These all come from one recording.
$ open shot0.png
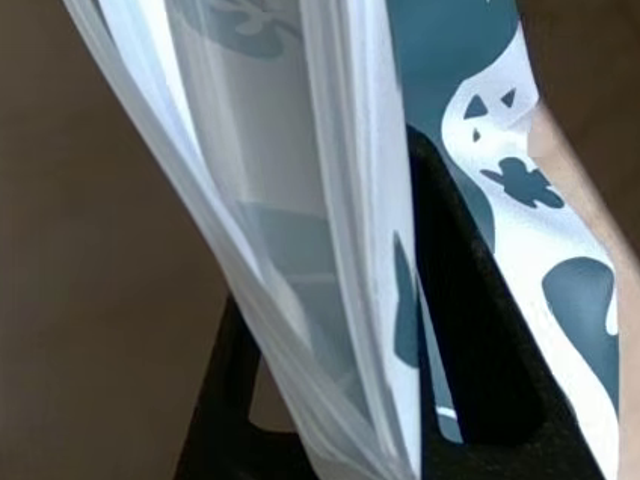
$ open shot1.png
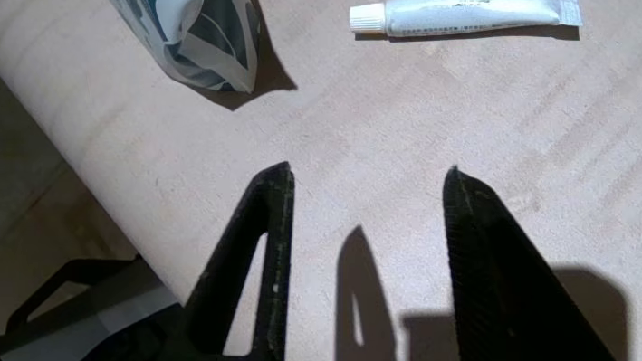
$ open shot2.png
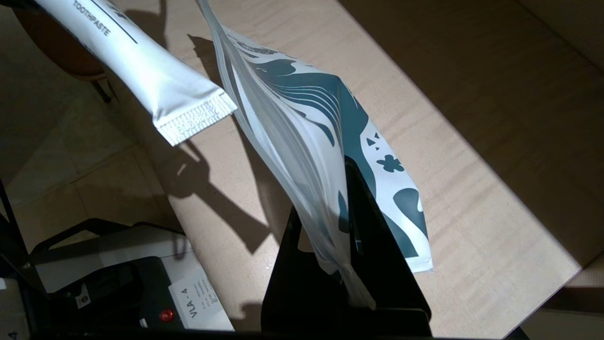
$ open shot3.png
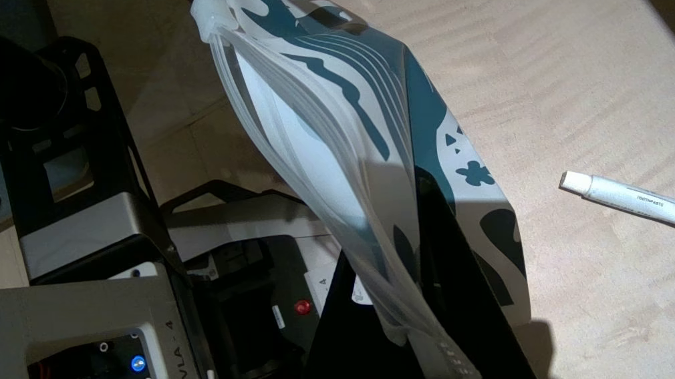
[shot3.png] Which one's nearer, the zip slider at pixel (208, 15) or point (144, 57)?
The zip slider at pixel (208, 15)
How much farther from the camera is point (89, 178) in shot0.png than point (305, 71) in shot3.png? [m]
0.126 m
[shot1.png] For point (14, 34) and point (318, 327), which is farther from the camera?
Point (14, 34)
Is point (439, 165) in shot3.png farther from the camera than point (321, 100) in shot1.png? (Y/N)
N
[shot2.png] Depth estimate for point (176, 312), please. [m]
0.648 m
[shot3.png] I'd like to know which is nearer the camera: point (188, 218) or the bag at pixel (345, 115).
The bag at pixel (345, 115)
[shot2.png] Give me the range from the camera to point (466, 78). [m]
0.258 m
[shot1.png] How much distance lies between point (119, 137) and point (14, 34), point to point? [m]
0.075 m
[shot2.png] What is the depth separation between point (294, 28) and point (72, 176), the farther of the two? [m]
0.759 m
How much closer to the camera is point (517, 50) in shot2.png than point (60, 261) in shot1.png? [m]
0.860 m
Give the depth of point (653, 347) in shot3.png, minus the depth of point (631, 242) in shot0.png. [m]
-0.067 m
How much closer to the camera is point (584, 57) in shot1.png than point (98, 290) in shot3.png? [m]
0.195 m
